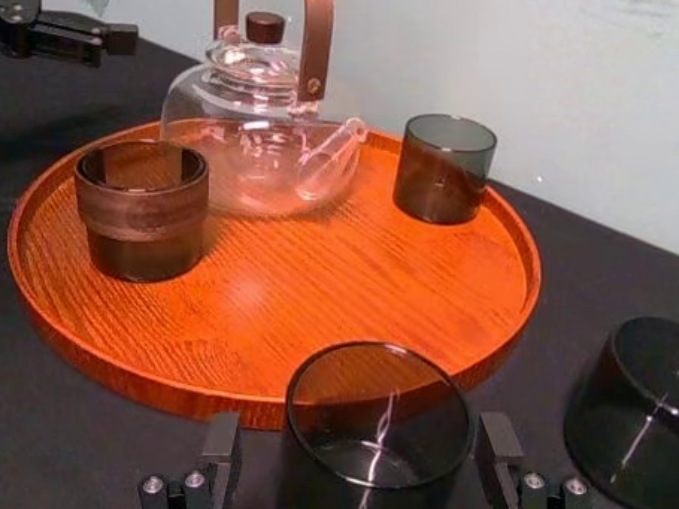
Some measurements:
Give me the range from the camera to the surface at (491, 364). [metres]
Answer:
0.298 m
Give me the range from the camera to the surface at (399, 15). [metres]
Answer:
0.519 m
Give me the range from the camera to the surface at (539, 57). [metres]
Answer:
0.456 m
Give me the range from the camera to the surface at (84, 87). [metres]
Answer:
0.583 m
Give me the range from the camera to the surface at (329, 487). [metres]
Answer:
0.178 m
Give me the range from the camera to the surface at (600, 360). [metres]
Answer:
0.253 m
